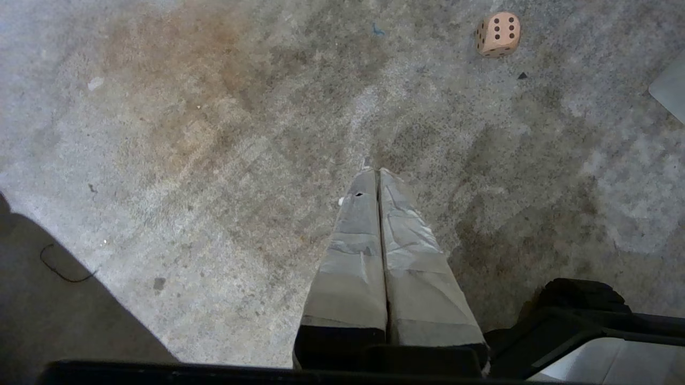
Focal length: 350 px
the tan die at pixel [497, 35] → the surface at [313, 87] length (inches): 11
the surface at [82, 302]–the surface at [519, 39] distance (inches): 34
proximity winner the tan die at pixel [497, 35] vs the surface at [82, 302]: tan die at pixel [497, 35]
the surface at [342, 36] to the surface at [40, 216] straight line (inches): 23
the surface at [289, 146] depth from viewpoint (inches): 22
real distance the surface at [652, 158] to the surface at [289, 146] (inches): 23
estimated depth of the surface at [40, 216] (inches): 23
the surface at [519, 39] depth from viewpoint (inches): 22
